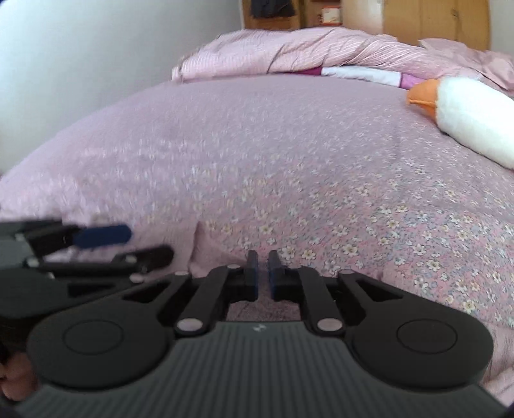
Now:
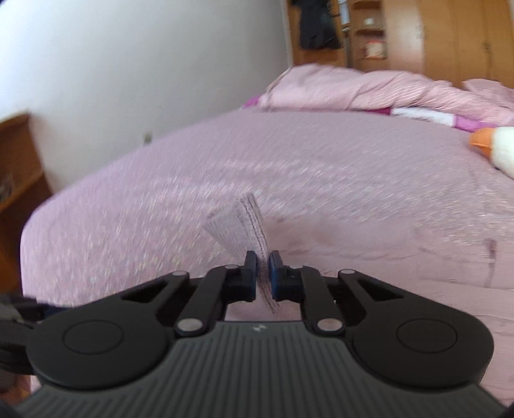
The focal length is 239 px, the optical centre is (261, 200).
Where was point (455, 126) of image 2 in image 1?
[399, 86]
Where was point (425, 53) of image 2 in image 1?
[384, 18]
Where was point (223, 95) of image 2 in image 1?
[165, 69]
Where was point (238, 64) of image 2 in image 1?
[183, 37]
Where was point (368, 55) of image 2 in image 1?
[324, 21]
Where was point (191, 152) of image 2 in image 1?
[75, 141]
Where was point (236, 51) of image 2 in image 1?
[181, 24]
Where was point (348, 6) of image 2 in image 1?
out of view
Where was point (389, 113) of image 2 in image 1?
[318, 74]
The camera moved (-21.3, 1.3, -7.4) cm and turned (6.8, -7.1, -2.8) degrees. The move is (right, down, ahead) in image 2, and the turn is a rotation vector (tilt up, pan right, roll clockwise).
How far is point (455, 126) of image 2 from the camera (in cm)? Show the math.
Match in image 1: (399, 86)
Lens distortion: too large to triangulate
Depth by eye ~ 68.4 cm
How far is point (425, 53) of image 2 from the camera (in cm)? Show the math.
Match in image 1: (384, 18)
Lens distortion: too large to triangulate
Depth by eye ~ 162.0 cm
